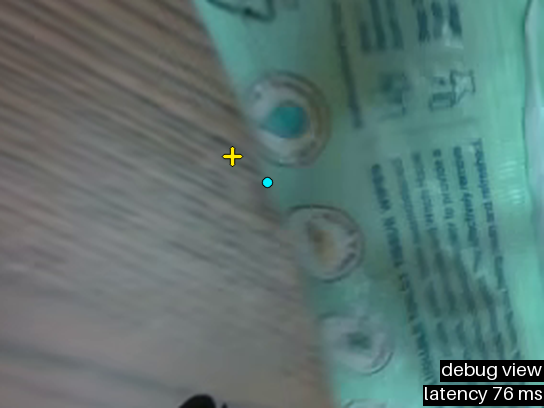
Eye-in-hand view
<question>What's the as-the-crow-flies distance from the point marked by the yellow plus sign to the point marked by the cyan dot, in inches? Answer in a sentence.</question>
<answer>A string stretched from the point marked by the yellow plus sign to the point marked by the cyan dot would measure 0.3 inches.</answer>
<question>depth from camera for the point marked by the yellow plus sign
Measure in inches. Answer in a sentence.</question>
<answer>The camera sees the point marked by the yellow plus sign at a depth of 4.6 inches.</answer>
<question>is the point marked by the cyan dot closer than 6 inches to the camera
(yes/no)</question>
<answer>Yes.</answer>
